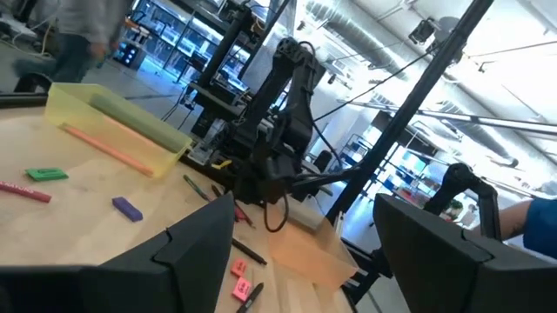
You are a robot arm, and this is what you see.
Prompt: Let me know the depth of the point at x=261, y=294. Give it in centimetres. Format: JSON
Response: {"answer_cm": 43.4}

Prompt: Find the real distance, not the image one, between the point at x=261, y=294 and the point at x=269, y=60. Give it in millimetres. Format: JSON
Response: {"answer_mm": 1142}

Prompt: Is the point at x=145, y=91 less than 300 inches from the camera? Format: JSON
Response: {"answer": true}

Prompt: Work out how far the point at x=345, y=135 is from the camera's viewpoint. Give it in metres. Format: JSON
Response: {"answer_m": 4.925}

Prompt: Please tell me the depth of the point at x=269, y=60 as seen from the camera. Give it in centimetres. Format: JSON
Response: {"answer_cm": 134.8}

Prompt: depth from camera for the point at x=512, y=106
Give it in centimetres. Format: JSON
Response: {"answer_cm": 423.9}

